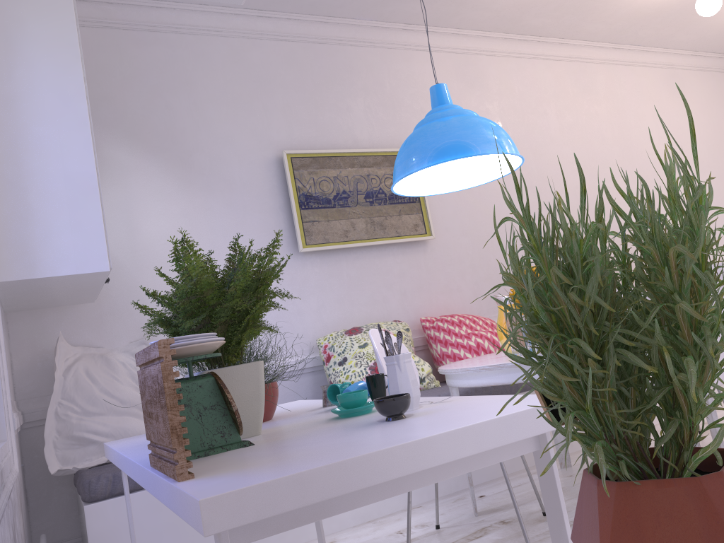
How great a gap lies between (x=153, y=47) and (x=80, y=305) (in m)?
1.54

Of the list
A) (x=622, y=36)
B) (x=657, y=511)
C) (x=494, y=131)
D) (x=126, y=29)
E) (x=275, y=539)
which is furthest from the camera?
(x=622, y=36)

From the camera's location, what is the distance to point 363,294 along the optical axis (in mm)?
3913

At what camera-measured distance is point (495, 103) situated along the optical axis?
4.72m

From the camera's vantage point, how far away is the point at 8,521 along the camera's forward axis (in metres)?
1.61

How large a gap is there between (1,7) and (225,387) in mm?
1956

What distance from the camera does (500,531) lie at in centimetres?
239

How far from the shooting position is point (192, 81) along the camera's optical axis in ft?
12.0

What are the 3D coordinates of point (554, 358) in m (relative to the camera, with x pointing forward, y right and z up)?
(0.38, 0.12, -0.05)

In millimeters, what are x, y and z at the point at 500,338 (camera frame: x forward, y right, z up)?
(2706, 600, -288)

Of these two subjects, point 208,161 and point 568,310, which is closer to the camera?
point 568,310

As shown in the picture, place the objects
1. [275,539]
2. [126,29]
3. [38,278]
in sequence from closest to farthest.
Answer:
[38,278], [275,539], [126,29]

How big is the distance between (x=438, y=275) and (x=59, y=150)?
251 cm

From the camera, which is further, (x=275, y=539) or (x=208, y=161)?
(x=208, y=161)

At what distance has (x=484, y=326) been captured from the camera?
3.88 m

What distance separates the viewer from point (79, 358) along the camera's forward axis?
305 cm

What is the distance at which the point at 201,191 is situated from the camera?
11.7ft

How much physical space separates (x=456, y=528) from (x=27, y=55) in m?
2.49

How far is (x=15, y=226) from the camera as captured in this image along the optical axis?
2.26 metres

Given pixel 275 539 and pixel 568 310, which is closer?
pixel 568 310

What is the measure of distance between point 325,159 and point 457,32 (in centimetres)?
157

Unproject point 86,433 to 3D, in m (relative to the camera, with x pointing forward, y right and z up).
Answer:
(2.80, -1.23, -0.72)

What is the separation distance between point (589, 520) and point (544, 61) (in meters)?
5.17
